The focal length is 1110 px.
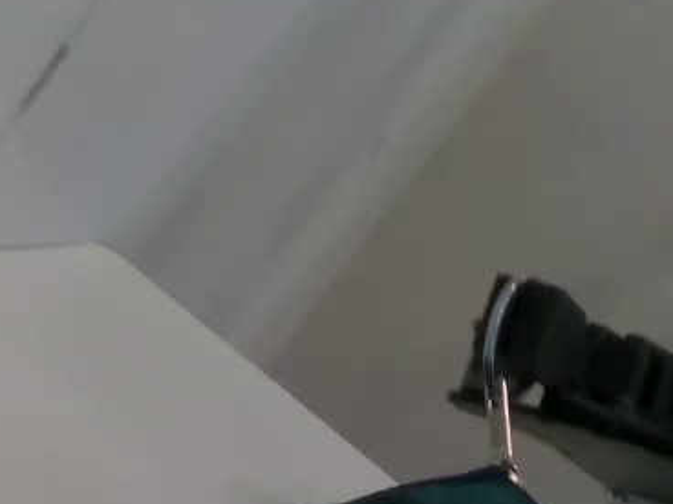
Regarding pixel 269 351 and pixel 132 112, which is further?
pixel 269 351

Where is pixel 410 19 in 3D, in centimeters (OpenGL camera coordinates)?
(7.4, 23.5, -111.3)

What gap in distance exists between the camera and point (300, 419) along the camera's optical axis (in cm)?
81.1

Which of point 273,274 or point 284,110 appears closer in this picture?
point 284,110

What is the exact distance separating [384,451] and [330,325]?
0.760 feet

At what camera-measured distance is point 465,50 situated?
141.6 cm

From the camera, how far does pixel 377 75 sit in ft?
3.81

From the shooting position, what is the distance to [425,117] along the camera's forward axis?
1.50m

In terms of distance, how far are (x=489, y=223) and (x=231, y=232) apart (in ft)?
2.46

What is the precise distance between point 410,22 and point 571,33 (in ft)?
2.18

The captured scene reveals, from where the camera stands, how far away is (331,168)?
1.27 meters

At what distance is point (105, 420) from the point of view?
2.042 ft

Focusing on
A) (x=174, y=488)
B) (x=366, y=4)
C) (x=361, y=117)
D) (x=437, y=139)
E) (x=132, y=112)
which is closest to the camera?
(x=174, y=488)

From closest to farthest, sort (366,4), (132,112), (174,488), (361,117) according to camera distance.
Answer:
(174,488)
(132,112)
(366,4)
(361,117)

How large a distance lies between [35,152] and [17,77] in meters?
0.08

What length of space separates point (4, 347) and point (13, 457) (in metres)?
0.10

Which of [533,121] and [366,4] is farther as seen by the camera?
[533,121]

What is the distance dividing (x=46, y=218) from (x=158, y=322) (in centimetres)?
10.9

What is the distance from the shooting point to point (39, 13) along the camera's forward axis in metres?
0.57

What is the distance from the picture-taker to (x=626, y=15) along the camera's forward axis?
169.1 cm

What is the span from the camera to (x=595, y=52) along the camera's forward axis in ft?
5.60

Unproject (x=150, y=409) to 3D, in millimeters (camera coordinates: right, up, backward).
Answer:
(-109, -93, -670)

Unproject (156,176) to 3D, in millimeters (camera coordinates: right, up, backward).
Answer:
(-135, 57, -846)
